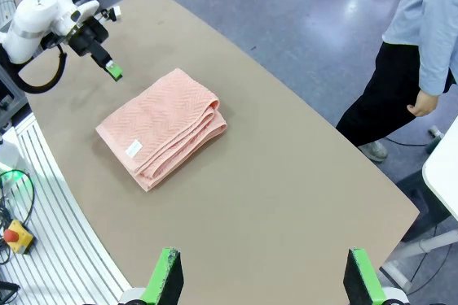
Is the towel seen at column 152, row 133 less than 13 cm wide? True or false?

false

Would the small white tag have to shift to the right or to the left to be centred horizontally in the shot?

right

To move the towel seen at column 152, row 133 onto the spot where the small white tag seen at column 133, row 150 is, which way and how far in camera left/right, up/down and forward/back? In cm, please. Positive means right and up and forward.

-4.1, -3.7, -1.4

